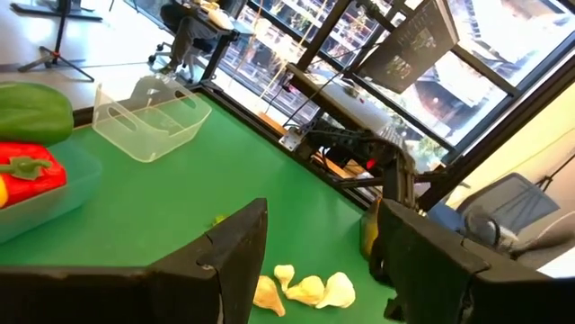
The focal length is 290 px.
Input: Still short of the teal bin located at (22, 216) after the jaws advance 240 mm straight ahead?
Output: No
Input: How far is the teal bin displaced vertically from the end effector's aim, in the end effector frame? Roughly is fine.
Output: 99 mm down
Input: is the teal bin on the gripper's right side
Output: No
